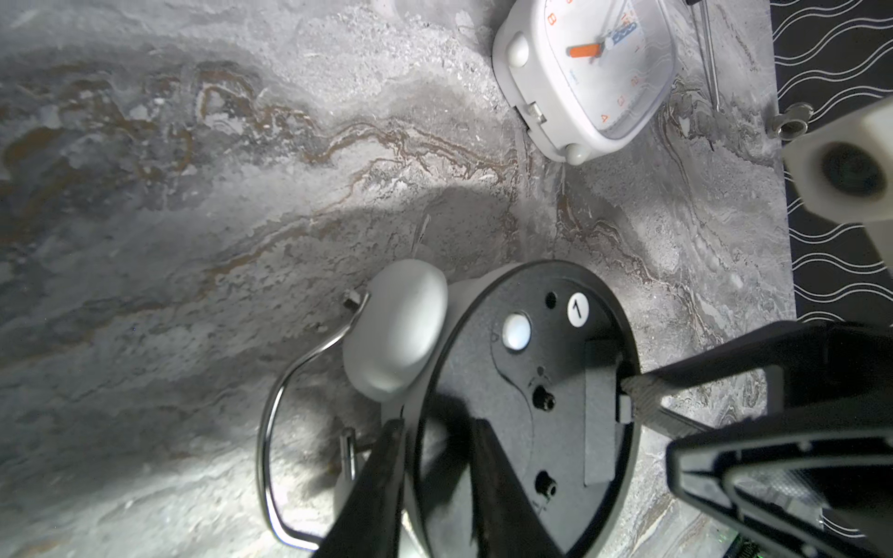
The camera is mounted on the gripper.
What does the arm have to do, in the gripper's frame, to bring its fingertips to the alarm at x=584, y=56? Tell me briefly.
It needs 2.7 inches to the right, 4.1 inches up and 4.5 inches forward.
